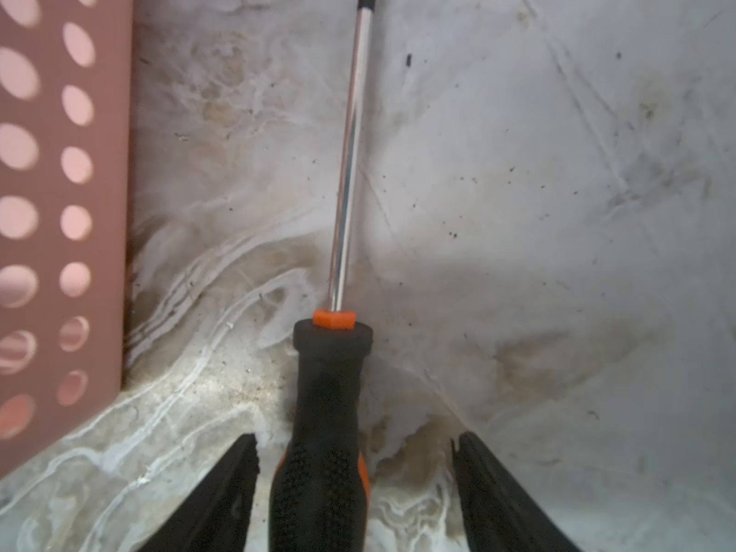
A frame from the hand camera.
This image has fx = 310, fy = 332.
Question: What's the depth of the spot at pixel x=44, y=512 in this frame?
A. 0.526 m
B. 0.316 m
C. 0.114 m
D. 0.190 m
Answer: C. 0.114 m

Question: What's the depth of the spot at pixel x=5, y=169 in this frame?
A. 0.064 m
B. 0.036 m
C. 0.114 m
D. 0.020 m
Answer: A. 0.064 m

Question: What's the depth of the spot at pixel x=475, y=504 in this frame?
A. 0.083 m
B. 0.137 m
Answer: A. 0.083 m

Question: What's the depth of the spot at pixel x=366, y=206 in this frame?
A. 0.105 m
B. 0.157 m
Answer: A. 0.105 m

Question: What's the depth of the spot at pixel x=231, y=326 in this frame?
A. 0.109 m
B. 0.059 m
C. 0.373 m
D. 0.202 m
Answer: A. 0.109 m

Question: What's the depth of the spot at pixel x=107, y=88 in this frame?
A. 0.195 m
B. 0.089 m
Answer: B. 0.089 m

